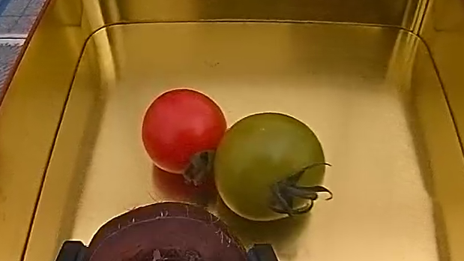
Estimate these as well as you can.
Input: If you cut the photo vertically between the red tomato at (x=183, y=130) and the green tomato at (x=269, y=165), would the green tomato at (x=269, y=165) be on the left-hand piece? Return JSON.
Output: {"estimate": "no"}
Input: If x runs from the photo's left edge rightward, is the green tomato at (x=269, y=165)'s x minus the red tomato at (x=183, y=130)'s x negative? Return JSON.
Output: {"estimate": "no"}
